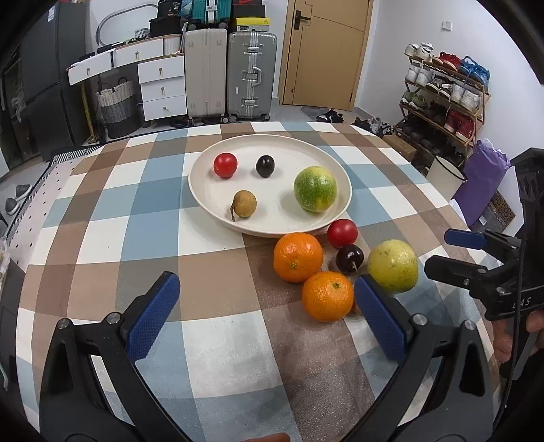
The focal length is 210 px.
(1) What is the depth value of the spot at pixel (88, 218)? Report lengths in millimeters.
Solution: 205 mm
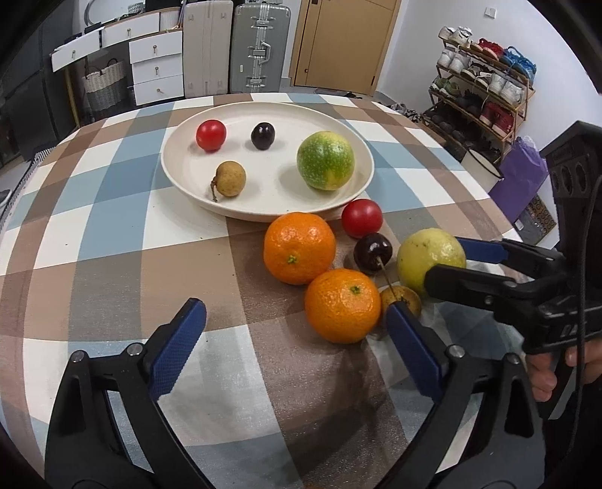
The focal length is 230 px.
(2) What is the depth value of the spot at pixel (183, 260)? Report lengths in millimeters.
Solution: 143 mm
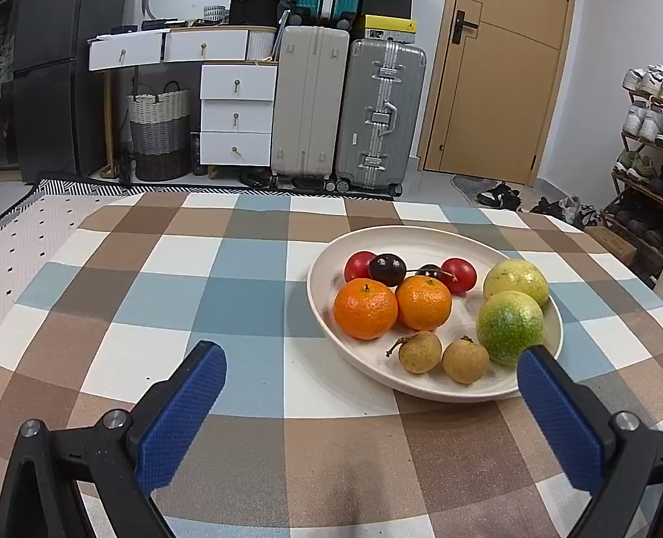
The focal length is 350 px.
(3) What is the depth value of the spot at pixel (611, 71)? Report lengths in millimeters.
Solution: 1414 mm
